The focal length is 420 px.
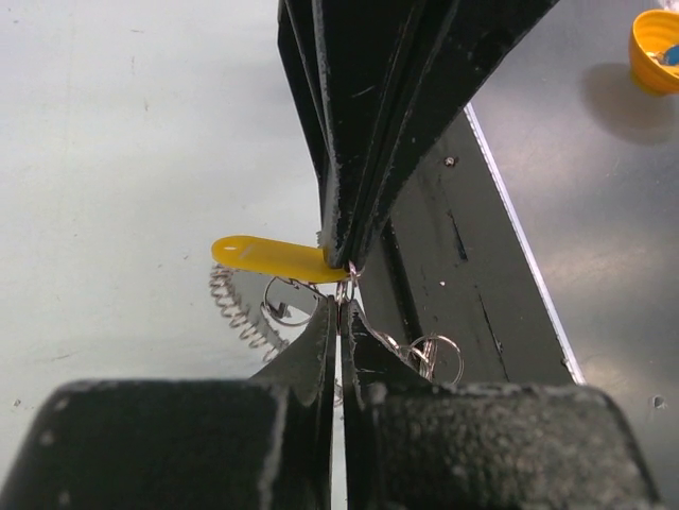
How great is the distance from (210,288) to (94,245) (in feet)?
0.326

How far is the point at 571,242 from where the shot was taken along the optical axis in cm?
40.0

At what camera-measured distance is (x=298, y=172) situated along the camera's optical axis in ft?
1.282

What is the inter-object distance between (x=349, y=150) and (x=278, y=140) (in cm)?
31.8

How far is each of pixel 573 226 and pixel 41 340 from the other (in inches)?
18.41

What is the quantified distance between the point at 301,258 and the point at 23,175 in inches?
12.91

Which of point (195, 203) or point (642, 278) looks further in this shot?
point (642, 278)

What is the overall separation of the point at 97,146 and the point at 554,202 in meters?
0.440

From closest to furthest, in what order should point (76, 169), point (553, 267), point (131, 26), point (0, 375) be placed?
point (0, 375)
point (76, 169)
point (553, 267)
point (131, 26)

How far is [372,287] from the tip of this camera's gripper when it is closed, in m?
0.205

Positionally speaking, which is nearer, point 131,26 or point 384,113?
point 384,113

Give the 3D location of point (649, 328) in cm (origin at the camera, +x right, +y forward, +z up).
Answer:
(27.8, 37.2, -6.4)

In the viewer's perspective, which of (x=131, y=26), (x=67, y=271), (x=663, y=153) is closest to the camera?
(x=67, y=271)

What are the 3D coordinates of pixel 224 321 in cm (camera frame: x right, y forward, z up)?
(-9.2, 32.0, -4.9)

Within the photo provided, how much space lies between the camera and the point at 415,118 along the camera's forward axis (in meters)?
0.096

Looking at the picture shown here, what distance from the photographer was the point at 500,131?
449 mm

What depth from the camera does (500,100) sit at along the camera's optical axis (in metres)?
0.470

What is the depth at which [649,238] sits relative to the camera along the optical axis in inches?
16.42

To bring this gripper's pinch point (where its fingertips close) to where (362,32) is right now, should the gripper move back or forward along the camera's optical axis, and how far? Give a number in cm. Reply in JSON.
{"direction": "back", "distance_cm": 6.8}

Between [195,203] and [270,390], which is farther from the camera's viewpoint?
[195,203]

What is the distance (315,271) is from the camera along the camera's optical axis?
0.476ft

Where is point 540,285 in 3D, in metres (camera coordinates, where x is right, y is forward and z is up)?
(0.178, 0.373, -0.024)

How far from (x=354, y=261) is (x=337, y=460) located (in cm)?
6.0

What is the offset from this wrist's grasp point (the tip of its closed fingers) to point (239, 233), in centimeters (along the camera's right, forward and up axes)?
(-8.7, 20.5, 3.9)

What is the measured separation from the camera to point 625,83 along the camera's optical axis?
1.702 ft

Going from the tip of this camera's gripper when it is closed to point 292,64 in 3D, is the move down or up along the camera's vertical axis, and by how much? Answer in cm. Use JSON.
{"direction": "up", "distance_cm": 7.8}

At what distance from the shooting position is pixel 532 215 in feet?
1.334
